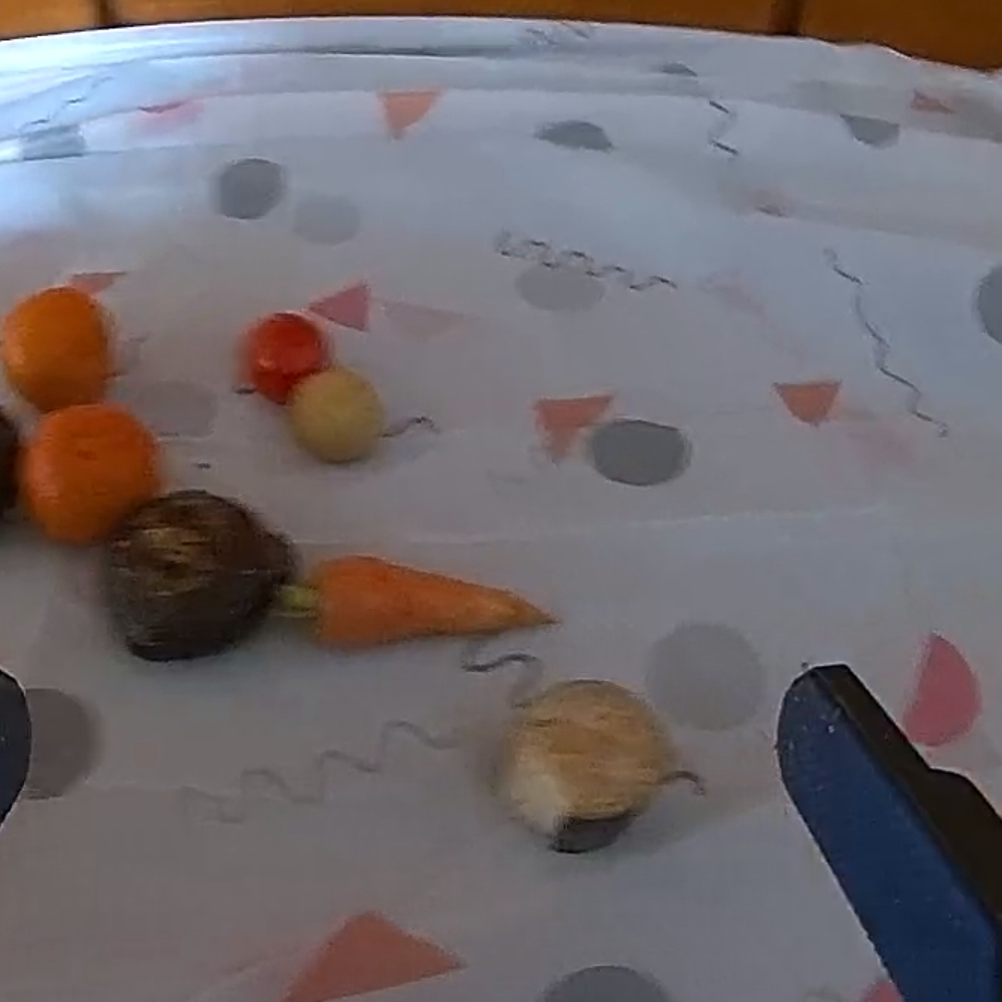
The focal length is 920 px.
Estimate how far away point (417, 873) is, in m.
0.176
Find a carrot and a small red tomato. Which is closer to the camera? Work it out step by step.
Carrot: at (359, 599), depth ≈ 21.7 cm
Small red tomato: at (284, 348), depth ≈ 28.4 cm
Depths: 21.7 < 28.4
Answer: carrot
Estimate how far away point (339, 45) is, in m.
0.461
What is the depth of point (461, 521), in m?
0.251
